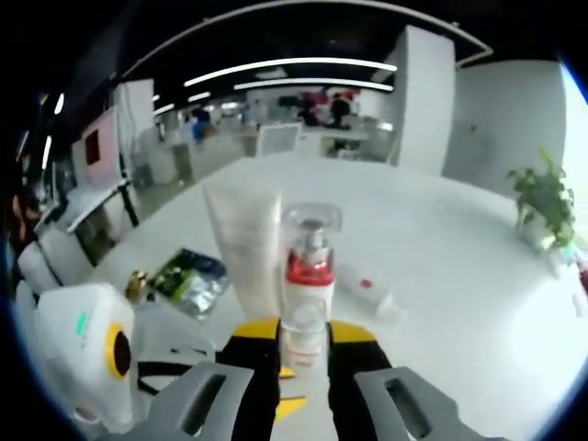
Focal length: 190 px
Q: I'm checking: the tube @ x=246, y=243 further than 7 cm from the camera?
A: Yes
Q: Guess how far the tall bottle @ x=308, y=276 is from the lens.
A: About 13.7 cm from the camera.
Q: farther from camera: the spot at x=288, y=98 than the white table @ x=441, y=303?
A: Yes
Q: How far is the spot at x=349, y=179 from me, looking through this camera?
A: Somewhere near 68.6 cm.
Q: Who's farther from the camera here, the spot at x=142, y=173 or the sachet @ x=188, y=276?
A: I'd go with the spot at x=142, y=173.
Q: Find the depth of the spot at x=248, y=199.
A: Approximately 11.7 cm.
